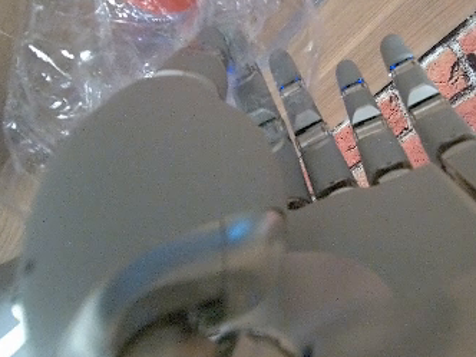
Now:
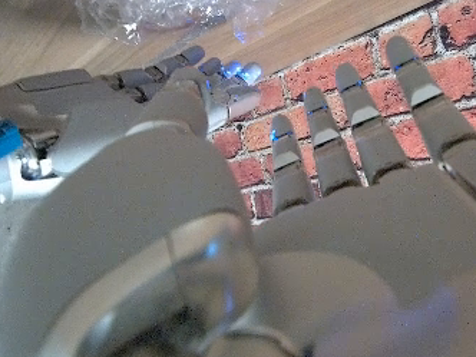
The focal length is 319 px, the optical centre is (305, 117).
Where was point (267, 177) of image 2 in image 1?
hidden
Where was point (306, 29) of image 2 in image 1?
[321, 98]
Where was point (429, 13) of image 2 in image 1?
[449, 46]
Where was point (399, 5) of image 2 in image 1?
[414, 46]
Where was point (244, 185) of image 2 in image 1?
hidden
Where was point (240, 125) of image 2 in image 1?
hidden
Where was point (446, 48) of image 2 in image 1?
out of view
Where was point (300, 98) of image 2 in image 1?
hidden
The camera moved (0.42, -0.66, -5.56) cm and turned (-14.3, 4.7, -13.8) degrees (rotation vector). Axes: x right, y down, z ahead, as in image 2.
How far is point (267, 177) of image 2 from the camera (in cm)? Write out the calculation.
In image 1: hidden, so can't triangulate
Depth ≈ 67.4 cm
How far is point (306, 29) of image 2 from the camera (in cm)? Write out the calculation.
In image 1: (321, 98)
Lens distortion: small, but non-square pixels can throw off triangulation
Depth ≈ 45.0 cm
